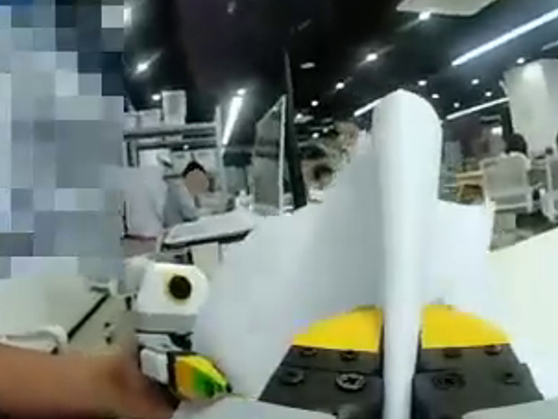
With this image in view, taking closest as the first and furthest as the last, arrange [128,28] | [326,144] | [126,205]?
[128,28]
[126,205]
[326,144]

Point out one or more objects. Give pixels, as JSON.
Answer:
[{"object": "papers", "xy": [401, 220]}]

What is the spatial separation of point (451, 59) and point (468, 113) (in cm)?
77.4

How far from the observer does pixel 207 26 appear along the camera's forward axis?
97.9cm

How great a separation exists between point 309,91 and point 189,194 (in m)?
2.567

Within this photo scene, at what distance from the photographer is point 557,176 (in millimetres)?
2382

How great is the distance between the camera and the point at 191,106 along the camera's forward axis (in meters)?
5.119

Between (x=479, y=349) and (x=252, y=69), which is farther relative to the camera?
(x=252, y=69)

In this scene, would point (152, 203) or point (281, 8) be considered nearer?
point (281, 8)

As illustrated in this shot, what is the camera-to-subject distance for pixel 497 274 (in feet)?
1.936

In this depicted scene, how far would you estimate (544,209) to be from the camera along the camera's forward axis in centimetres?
260.9

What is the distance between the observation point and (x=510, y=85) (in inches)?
174.07

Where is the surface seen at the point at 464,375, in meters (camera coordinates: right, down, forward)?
(0.037, 0.039, 0.074)

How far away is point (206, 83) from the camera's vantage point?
107.6cm

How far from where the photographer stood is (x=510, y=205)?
10.286ft

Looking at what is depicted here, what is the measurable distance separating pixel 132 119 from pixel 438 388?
5.191 metres

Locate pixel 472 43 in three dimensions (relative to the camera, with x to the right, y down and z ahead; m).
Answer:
(2.417, -2.122, 4.201)

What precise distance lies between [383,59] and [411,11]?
4.349ft
